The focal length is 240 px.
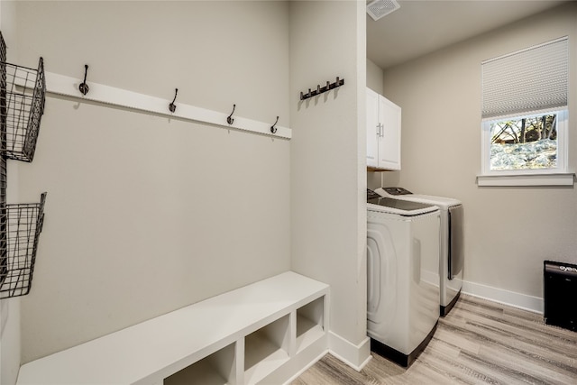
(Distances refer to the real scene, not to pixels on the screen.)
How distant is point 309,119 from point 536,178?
221 centimetres

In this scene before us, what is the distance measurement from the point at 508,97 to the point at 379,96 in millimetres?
1361

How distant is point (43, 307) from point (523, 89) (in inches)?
153

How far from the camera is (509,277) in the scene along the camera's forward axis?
239 cm

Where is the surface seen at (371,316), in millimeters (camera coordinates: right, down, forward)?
(599, 888, 1736)

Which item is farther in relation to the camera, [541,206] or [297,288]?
[541,206]

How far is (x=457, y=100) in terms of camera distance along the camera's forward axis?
2.71 meters

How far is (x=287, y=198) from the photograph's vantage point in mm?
2023

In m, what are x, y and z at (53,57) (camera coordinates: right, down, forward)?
(-1.03, -0.60, 1.06)

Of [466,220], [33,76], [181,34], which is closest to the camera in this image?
[33,76]

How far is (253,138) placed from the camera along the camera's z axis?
178 centimetres

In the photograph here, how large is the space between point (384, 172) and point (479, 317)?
1.82m

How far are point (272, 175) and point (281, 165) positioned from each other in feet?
0.41

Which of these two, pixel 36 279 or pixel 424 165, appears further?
pixel 424 165

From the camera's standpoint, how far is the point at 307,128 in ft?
6.15

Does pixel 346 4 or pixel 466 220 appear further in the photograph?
pixel 466 220

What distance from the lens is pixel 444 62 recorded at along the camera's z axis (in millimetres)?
2799

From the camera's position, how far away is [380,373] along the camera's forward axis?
1522 millimetres

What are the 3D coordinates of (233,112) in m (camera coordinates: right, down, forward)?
(-0.37, -0.53, 1.61)

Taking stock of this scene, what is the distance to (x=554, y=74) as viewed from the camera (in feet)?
7.18

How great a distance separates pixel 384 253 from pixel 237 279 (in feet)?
3.41

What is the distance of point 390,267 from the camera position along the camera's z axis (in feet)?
5.35

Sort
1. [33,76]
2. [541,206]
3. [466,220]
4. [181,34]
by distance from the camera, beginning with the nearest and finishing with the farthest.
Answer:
1. [33,76]
2. [181,34]
3. [541,206]
4. [466,220]
